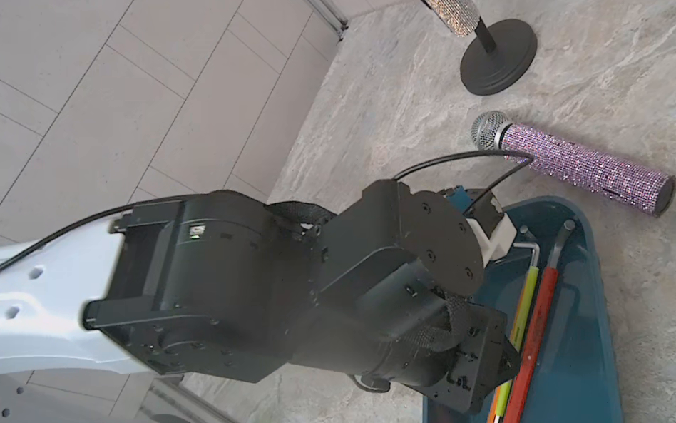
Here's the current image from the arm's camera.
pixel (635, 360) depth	37.0 cm.
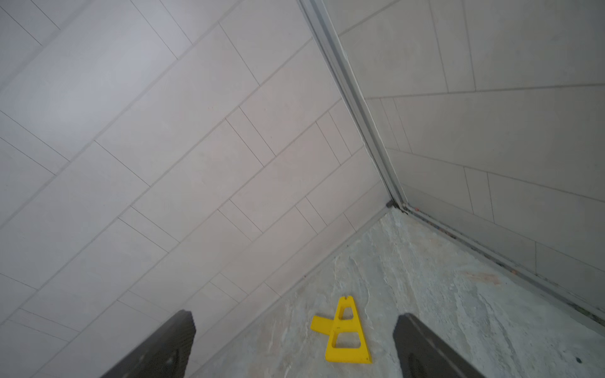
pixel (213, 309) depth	63.6 cm.
